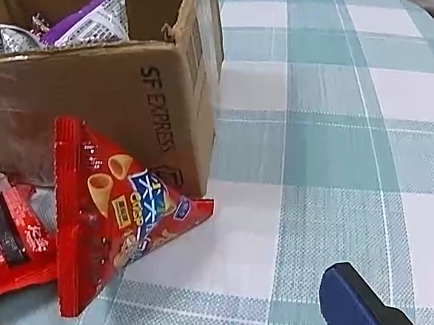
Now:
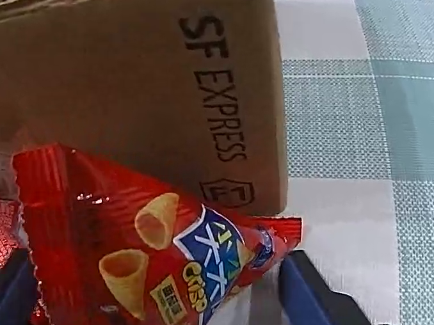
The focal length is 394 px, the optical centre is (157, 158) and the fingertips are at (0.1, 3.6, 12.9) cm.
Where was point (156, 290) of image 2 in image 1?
[115, 201]
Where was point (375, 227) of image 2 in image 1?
[266, 211]
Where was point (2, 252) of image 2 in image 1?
[19, 208]
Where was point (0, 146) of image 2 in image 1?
[31, 138]
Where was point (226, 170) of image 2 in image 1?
[165, 159]
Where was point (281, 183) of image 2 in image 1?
[200, 175]
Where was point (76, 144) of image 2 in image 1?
[85, 120]
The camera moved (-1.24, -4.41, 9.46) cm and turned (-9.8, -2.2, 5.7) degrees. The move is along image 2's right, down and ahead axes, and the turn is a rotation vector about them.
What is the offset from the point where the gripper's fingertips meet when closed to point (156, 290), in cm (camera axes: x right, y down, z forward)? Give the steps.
In image 1: (115, 201)
Lens distortion: small
With the camera's turn undone = (115, 201) rotated by (9.8, 2.2, -5.7) degrees = (132, 137)
Disparity in y = 137 - 290 = -153 px
Pixels from centre = 137 - 158 = -21 px
Depth = (focal length · move down - pixels from centre · move ahead) / disparity = (394 · (-4.41) - (-21) · 9.46) / (-153) = (-1737.54 - (-198.66)) / (-153) = -1538.88 / (-153) = 10.1 cm
Right of the camera = (x - centre x) · depth / focal length = (156 - 157) · 10.1 / 394 = 0.0 cm
Down from the camera = (y - centre y) · depth / focal length = (290 - 158) · 10.1 / 394 = 3.4 cm
Offset = (right, down, depth) - fingertips = (0.0, 3.4, 10.1) - (0.1, 3.6, 12.9) = (-0.1, -0.2, -2.8) cm
Between the fingers? maybe
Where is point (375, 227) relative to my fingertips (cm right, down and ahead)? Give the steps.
In image 1: (266, 211)
Lens distortion: too large to triangulate
Depth by eye ≈ 14.4 cm
Right of the camera ≈ 9.1 cm
Down from the camera ≈ 2.9 cm
Offset = (right, down, depth) - fingertips = (9.1, 2.9, 14.4) - (0.1, 3.6, 12.9) = (9.0, -0.7, 1.5) cm
Between the fingers? no
